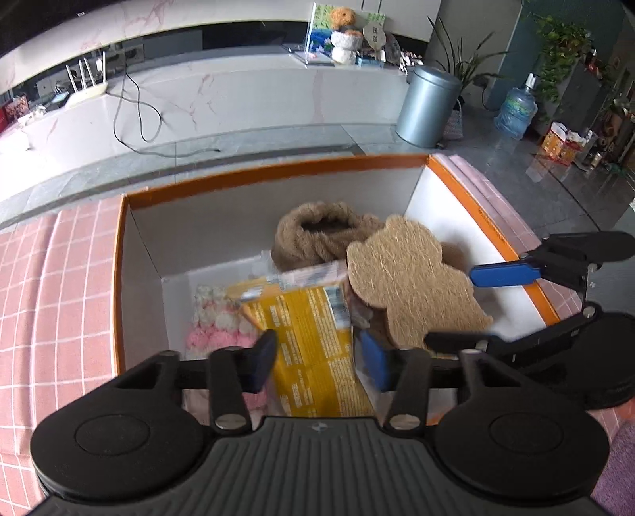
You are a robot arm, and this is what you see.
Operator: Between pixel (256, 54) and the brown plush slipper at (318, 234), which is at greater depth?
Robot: pixel (256, 54)
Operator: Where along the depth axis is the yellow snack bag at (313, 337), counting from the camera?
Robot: 190 mm
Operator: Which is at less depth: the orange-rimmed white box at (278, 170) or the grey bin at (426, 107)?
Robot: the orange-rimmed white box
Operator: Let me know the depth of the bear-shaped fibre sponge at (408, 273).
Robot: 214 mm
